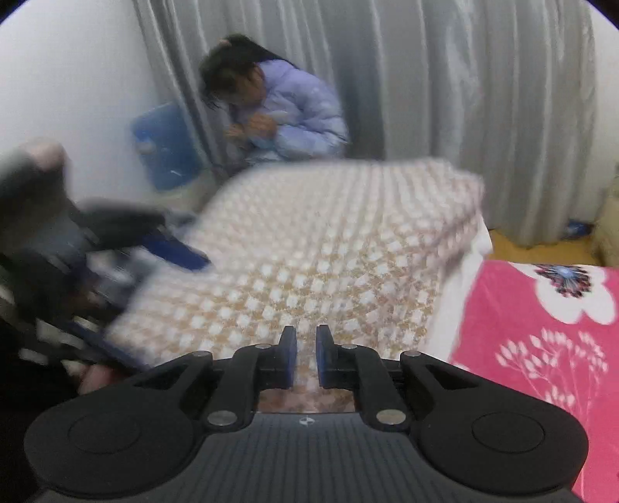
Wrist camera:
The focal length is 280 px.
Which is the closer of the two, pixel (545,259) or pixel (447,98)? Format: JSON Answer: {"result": "pixel (447,98)"}
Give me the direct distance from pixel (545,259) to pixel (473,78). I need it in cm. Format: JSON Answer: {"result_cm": 88.1}
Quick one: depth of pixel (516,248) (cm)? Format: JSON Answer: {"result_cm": 112.7}
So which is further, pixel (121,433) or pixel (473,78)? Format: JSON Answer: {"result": "pixel (473,78)"}
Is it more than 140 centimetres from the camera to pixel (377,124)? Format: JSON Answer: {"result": false}
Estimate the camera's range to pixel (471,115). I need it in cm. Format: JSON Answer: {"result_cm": 89.1}
